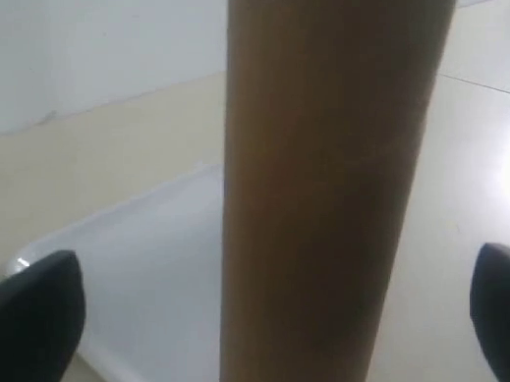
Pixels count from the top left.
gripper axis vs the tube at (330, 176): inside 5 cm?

Yes.

